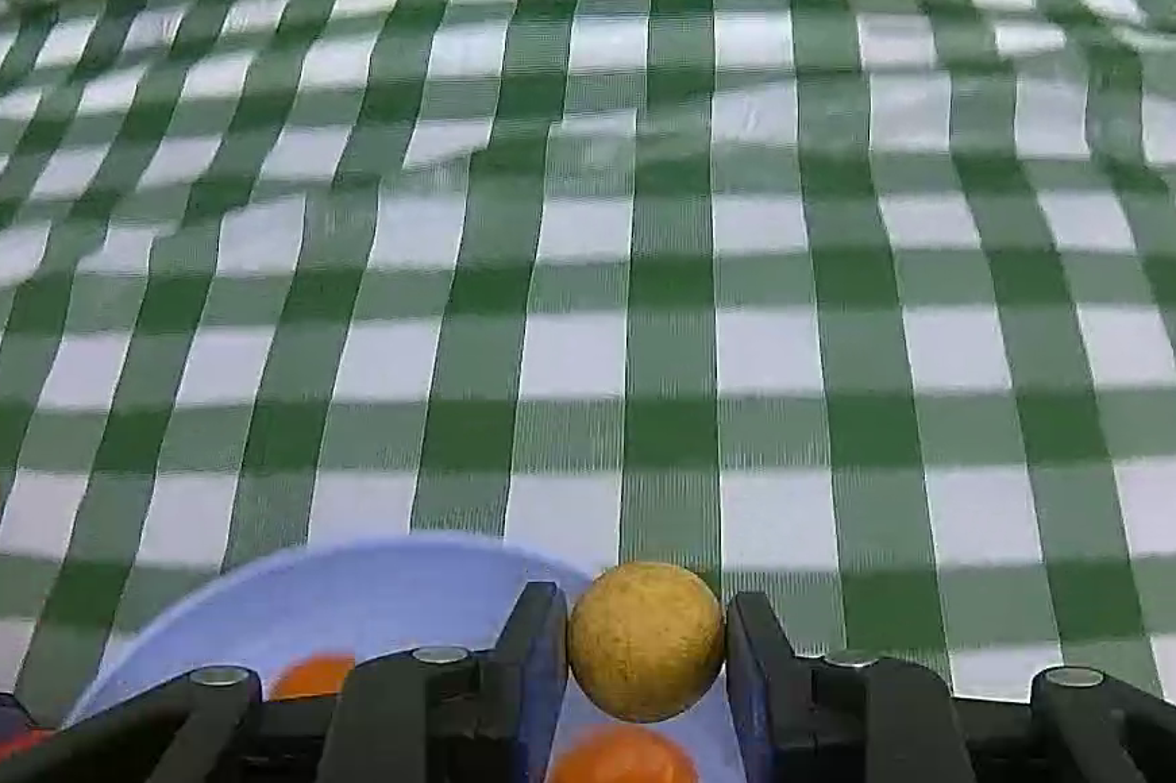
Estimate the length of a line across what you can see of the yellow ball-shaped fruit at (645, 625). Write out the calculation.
Real span ≈ 2.3 cm
Opposite edges: (645, 562), (645, 722)
Apparent span = 722 − 562 = 160 px
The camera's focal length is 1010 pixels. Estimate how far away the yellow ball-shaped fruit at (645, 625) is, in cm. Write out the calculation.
Distance = focal length × real span / apparent span = 1010 × 2.3 / 160 = 14.5 cm
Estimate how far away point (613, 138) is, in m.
0.38
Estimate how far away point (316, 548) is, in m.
0.26
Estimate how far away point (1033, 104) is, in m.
0.38
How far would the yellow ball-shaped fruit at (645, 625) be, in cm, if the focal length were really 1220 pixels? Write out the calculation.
Distance = focal length × real span / apparent span = 1220 × 2.3 / 160 = 17.5 cm
